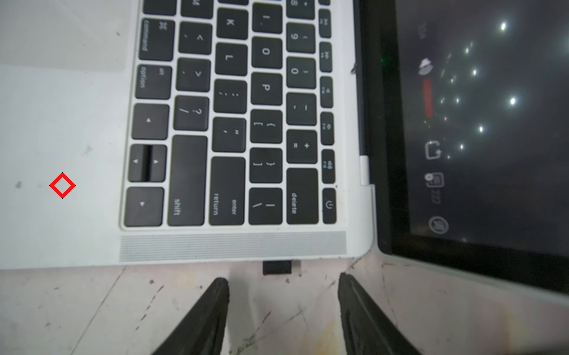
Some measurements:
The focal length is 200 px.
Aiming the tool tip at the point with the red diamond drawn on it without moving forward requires 10 centimeters to the left and 4 centimeters up.
